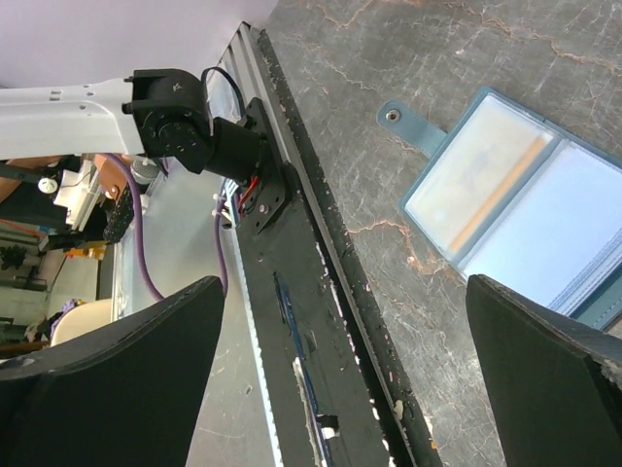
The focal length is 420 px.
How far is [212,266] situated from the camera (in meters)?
0.56

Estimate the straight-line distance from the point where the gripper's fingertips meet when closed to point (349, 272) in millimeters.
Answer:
205

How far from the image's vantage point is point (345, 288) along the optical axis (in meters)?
0.35

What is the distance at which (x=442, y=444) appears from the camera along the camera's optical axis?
24.5 centimetres

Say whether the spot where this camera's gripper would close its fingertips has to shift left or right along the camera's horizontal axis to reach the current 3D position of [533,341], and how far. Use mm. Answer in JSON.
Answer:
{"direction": "right", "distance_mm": 39}

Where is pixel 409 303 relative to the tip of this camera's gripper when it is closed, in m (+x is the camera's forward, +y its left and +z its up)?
(0.141, -0.058, -0.031)

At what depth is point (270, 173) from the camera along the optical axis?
0.47 metres

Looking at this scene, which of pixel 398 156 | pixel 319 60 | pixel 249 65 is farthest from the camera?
pixel 249 65

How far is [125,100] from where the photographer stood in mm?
414

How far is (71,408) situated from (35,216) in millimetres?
1517

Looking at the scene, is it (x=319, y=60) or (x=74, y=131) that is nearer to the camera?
(x=74, y=131)

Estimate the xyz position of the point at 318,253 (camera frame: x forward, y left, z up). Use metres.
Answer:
(0.384, -0.008, -0.018)

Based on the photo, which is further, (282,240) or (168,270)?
(168,270)

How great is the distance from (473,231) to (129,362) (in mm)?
211

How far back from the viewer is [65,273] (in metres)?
6.35

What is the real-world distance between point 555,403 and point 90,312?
4.880 feet

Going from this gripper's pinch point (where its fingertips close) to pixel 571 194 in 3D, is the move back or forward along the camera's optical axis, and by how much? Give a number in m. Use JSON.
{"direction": "forward", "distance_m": 0.056}

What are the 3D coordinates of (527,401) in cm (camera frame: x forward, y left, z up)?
(9.6, -5.2, -4.0)

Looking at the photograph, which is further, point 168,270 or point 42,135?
point 168,270

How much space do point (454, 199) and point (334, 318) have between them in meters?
0.14

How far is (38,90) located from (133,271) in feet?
1.52

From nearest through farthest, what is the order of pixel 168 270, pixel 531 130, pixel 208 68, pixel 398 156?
1. pixel 531 130
2. pixel 398 156
3. pixel 168 270
4. pixel 208 68

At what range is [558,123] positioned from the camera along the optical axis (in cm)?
23.4

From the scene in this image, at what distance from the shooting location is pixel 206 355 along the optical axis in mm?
134

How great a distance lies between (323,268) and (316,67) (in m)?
0.24

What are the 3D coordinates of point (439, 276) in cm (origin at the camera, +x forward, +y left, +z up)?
(27.6, -8.7, -2.9)

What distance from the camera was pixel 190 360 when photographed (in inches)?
4.81
